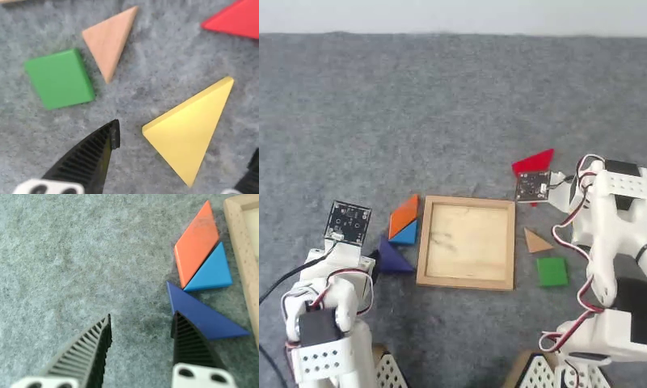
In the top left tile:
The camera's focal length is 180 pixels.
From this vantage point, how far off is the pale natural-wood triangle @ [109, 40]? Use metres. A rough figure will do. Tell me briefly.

The estimated depth of the pale natural-wood triangle @ [109, 40] from the camera is 0.11 metres.

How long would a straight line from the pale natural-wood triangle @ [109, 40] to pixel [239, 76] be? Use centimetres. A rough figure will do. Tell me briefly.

The pale natural-wood triangle @ [109, 40] and pixel [239, 76] are 9 centimetres apart.

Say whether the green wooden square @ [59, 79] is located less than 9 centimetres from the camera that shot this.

no

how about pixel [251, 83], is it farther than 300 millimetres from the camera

no

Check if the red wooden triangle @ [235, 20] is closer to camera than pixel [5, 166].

yes

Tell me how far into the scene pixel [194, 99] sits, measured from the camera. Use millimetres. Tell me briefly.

From where the picture was taken, pixel [194, 99] is about 125 millimetres away.

